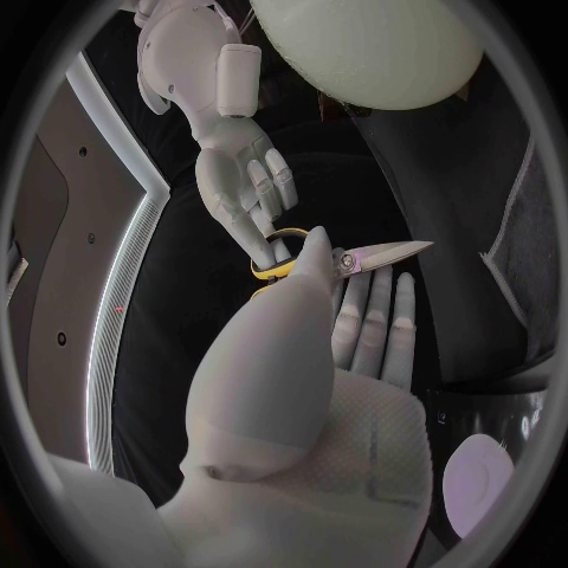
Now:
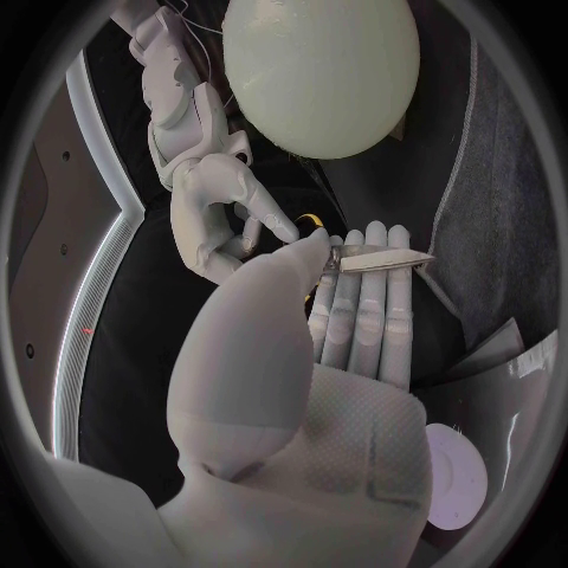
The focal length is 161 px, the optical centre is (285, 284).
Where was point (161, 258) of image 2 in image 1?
[189, 233]
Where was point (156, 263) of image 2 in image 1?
[184, 239]
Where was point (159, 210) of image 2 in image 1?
[184, 186]
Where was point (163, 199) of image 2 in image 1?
[188, 176]
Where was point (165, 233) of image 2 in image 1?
[191, 209]
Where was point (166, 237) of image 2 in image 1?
[192, 212]
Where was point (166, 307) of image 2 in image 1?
[195, 281]
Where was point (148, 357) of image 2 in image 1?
[179, 333]
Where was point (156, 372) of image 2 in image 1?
[187, 347]
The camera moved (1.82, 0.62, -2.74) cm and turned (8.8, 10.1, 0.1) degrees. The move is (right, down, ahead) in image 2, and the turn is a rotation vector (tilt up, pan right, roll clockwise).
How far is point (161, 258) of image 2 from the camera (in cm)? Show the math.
Match in image 1: (189, 233)
Lens distortion: too large to triangulate
Estimated depth ≈ 75.2 cm
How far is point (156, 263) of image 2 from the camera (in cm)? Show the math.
Match in image 1: (184, 239)
Lens distortion: too large to triangulate
Estimated depth ≈ 73.8 cm
